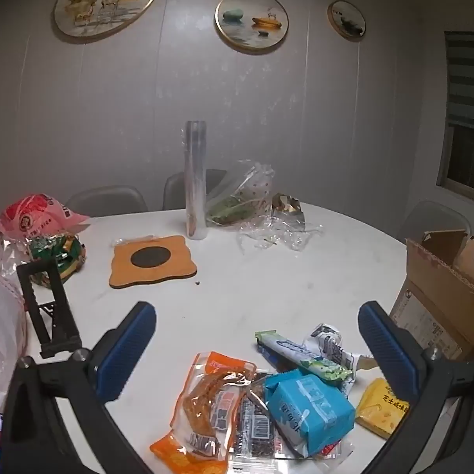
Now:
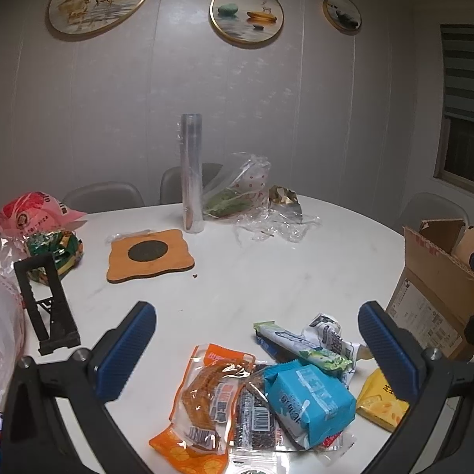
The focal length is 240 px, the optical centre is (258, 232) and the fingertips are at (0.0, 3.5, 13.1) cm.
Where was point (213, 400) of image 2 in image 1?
[214, 407]
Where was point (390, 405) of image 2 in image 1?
[389, 415]
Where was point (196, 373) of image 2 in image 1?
[198, 381]
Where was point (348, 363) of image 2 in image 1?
[348, 374]
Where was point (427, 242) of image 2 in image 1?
[429, 254]
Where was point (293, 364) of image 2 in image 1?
[294, 374]
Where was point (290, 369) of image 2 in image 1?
[291, 379]
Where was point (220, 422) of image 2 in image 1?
[221, 429]
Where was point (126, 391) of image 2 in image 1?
[126, 392]
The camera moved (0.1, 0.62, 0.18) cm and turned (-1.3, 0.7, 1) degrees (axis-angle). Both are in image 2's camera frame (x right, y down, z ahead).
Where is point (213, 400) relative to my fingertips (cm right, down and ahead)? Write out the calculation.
Same point in image 1: (214, 407)
Lens distortion: too large to triangulate
Estimated depth: about 21.5 cm
Right of the camera: about -4.9 cm
Down from the camera: about 18.6 cm
Offset = (right, down, depth) - fingertips = (-4.9, 18.6, 21.5) - (0.0, 3.5, 13.1) = (-4.9, 15.1, 8.4) cm
If I closed now, would that point be between the fingertips? no
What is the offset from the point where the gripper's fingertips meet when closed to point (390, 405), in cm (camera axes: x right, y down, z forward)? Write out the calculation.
Same point in image 1: (389, 415)
Lens distortion: too large to triangulate
Estimated depth: about 19.1 cm
Right of the camera: about 15.3 cm
Down from the camera: about 20.0 cm
Offset = (right, down, depth) - fingertips = (15.3, 20.0, 19.1) - (0.0, 3.5, 13.1) = (15.3, 16.5, 6.0) cm
If I closed now, would that point be between the fingertips? no
